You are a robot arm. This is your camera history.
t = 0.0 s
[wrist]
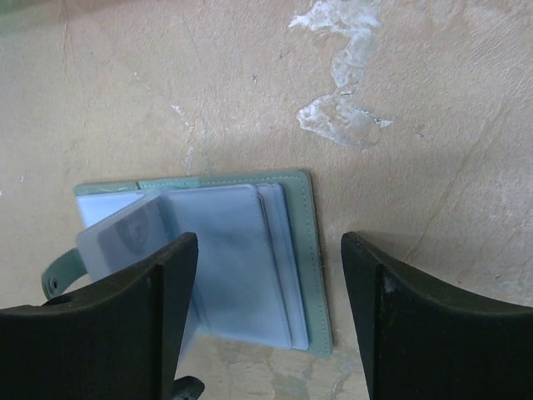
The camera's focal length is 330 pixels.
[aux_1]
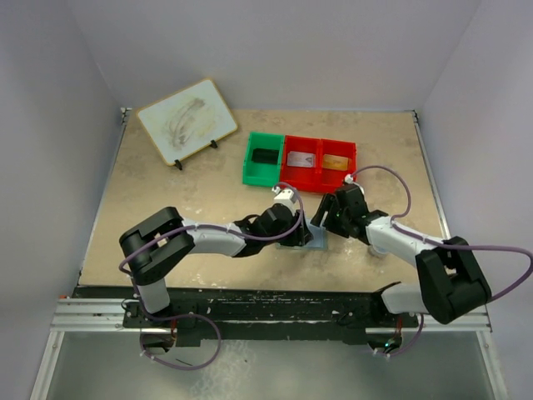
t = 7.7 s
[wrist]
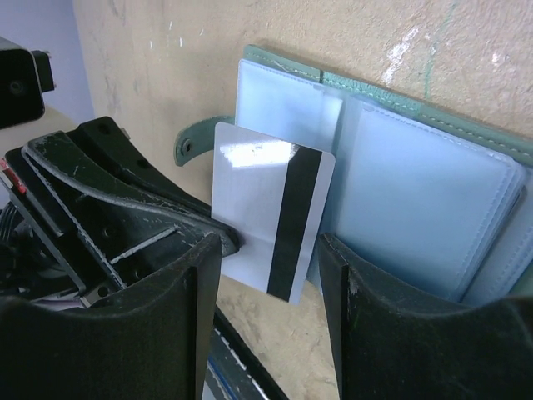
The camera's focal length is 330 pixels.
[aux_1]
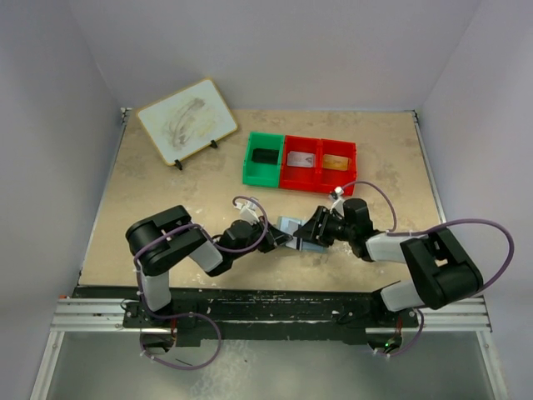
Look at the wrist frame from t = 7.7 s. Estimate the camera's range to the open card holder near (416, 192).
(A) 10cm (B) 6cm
(A)
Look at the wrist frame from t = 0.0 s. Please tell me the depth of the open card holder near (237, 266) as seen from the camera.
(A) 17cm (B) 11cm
(A)
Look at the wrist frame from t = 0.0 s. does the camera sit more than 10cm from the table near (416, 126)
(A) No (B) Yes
(B)
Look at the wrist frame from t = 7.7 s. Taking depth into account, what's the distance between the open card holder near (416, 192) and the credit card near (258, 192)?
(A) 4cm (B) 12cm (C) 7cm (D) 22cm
(C)
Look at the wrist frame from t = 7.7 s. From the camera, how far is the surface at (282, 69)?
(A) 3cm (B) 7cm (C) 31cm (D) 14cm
(D)
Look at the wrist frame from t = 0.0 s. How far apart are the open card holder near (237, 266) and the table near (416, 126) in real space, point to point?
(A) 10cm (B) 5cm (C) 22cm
(A)
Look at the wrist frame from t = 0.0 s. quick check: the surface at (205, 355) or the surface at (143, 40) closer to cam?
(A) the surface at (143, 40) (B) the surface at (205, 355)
(A)
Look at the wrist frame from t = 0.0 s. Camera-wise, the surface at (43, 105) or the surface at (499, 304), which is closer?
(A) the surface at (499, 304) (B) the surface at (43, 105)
(A)
